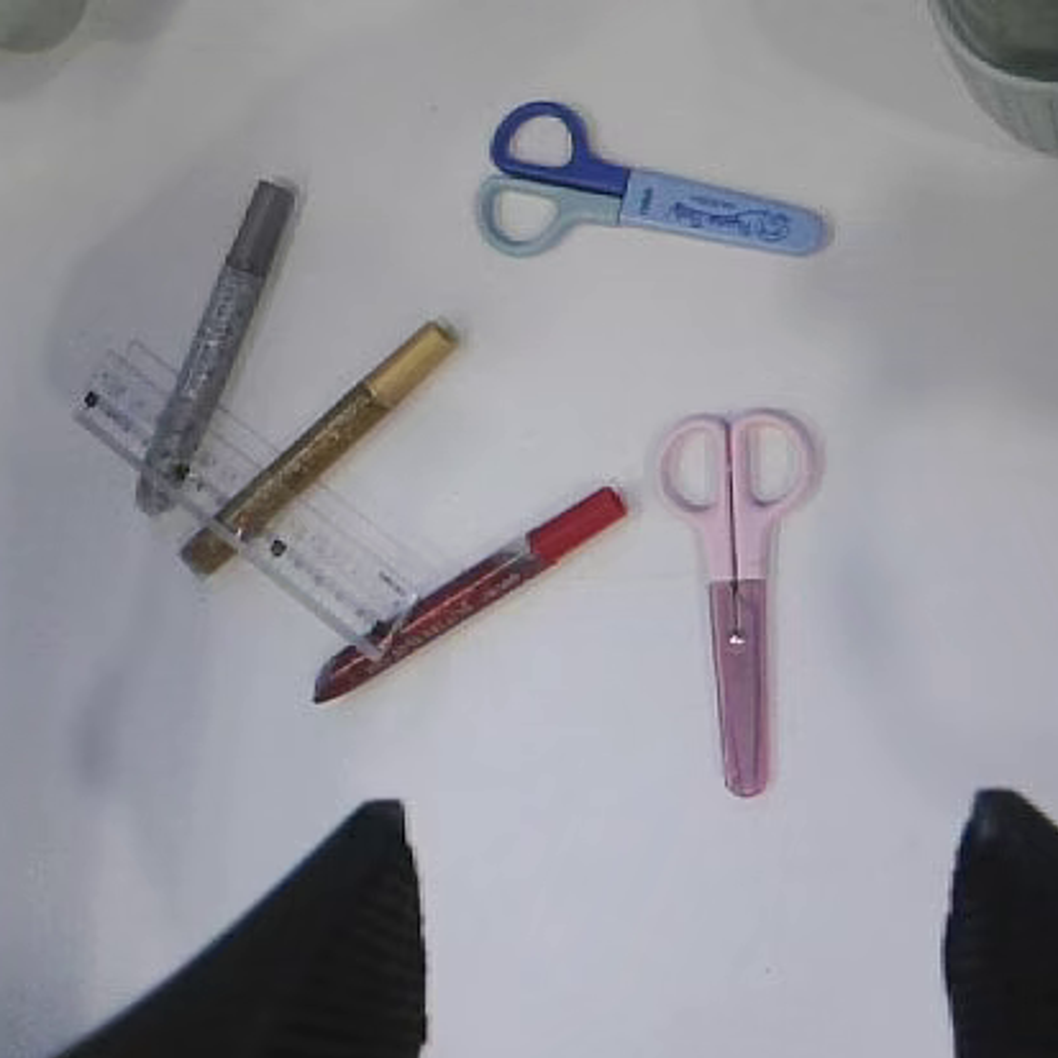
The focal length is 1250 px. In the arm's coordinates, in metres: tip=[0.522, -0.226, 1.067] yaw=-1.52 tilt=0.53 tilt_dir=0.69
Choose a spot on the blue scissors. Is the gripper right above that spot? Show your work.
Blue scissors: pixel (590, 190)
Spot straight below the gripper: (957, 637)
Error right in the picture ≈ -0.123 m
Error up in the picture ≈ 0.150 m
Picture right, in the arm's axes = (cos(yaw), sin(yaw)) = (cos(-1.52), sin(-1.52)) = (0.051, -0.999)
Picture up, in the arm's axes = (-sin(yaw), cos(yaw)) = (0.999, 0.051)
Move = error right * picture right + error up * picture up = -0.123 * (0.051, -0.999) + 0.150 * (0.999, 0.051) = (0.144, 0.131) m
New position = tip + move = (0.522, -0.226) + (0.144, 0.131) = (0.666, -0.095) m
Distance to move = sqrt(0.144^2 + 0.131^2) = 0.195 m
Lined up (within 0.02 m)? 0.195 >= 0.02, so no
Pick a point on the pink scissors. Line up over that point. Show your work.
Pink scissors: pixel (739, 523)
Spot straight below the gripper: (957, 637)
Error right in the picture ≈ -0.068 m
Error up in the picture ≈ 0.037 m
Picture right, in the arm's axes = (cos(yaw), sin(yaw)) = (cos(-1.52), sin(-1.52)) = (0.051, -0.999)
Picture up, in the arm's axes = (-sin(yaw), cos(yaw)) = (0.999, 0.051)
Move = error right * picture right + error up * picture up = -0.068 * (0.051, -0.999) + 0.037 * (0.999, 0.051) = (0.033, 0.070) m
New position = tip + move = (0.522, -0.226) + (0.033, 0.070) = (0.555, -0.156) m
Distance to move = sqrt(0.033^2 + 0.070^2) = 0.077 m
Already lined up (within 0.02 m)? 0.077 >= 0.02, so no
